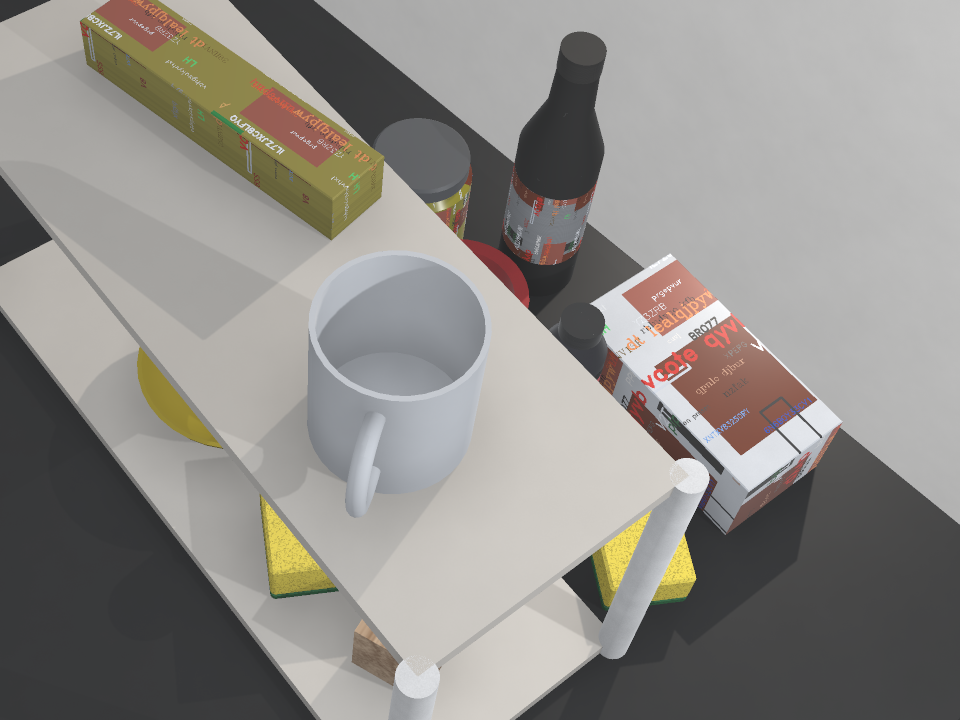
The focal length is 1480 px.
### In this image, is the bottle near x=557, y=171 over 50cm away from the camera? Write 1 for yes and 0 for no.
1

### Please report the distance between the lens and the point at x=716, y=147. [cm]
139.1cm.

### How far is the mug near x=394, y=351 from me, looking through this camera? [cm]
80.1cm.

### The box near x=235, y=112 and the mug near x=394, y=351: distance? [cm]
16.8cm.

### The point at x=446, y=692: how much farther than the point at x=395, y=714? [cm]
20.3cm.

